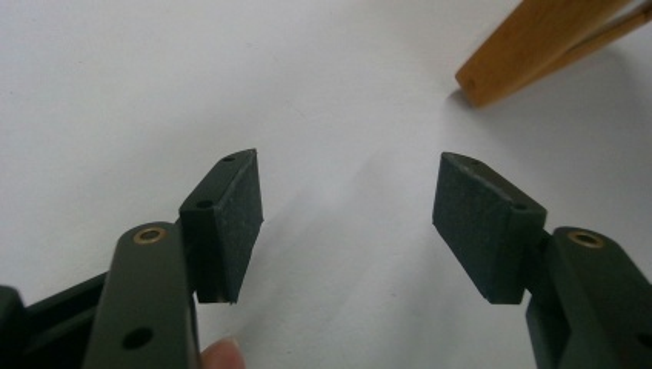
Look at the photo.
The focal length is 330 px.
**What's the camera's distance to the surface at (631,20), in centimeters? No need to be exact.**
16 centimeters

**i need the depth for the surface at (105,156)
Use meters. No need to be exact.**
0.13 meters

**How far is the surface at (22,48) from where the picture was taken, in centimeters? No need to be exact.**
16 centimeters

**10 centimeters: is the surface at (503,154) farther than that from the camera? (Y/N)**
Y

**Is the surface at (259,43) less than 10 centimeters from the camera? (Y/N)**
N

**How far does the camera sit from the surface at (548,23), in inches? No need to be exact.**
5 inches

